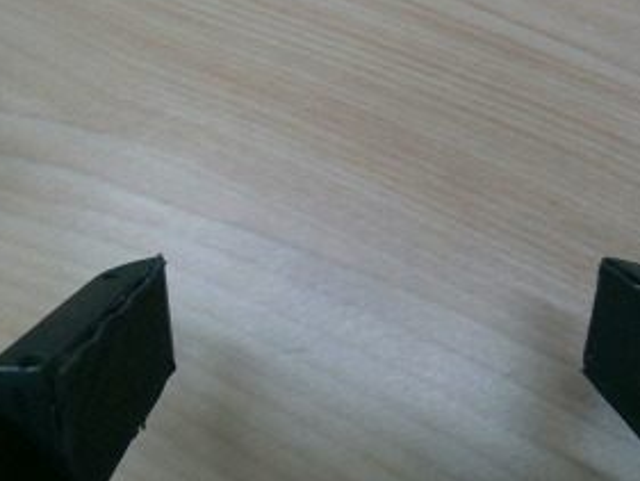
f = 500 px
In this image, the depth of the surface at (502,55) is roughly 14.0 centimeters.
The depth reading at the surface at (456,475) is 10.2 centimeters.
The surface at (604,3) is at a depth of 14.3 centimeters.
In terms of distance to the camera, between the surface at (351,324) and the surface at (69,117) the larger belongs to the surface at (69,117).
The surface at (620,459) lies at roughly 10.0 centimeters from the camera.
